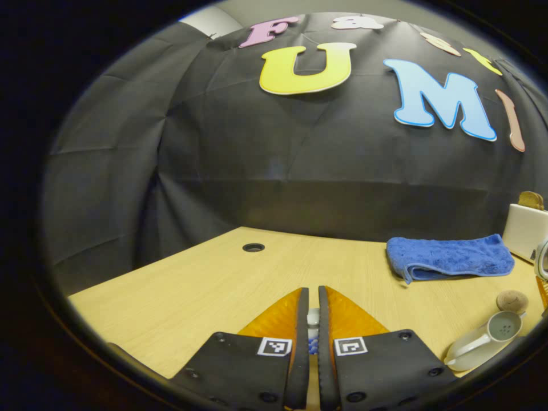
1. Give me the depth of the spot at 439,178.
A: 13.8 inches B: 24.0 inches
A: 13.8 inches
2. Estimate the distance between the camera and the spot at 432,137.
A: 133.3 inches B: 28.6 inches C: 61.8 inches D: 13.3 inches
D: 13.3 inches
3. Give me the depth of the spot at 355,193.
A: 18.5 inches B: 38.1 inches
A: 18.5 inches
